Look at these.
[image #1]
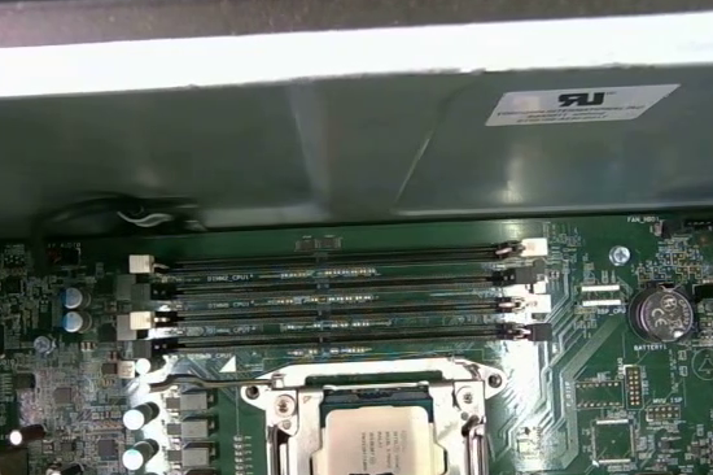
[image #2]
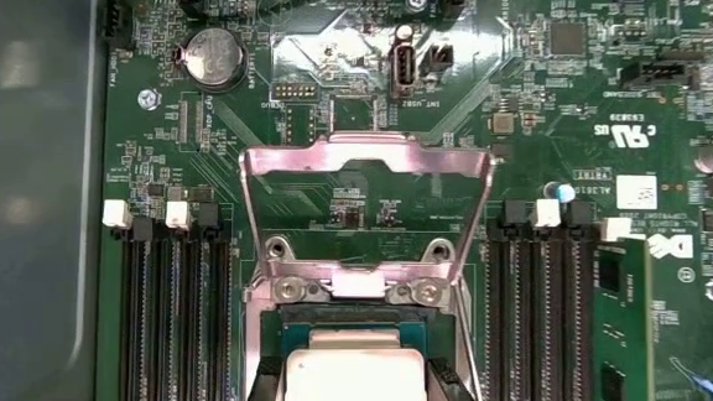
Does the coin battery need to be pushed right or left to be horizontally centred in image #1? left
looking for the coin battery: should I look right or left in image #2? left
